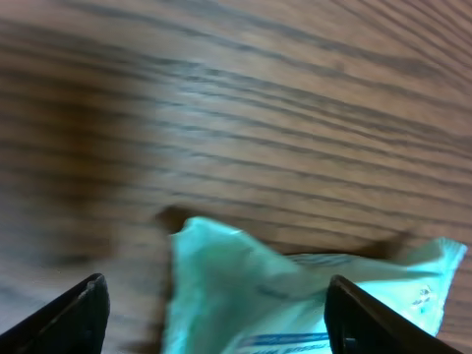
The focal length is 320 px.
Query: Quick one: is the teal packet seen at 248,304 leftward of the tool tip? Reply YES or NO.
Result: NO
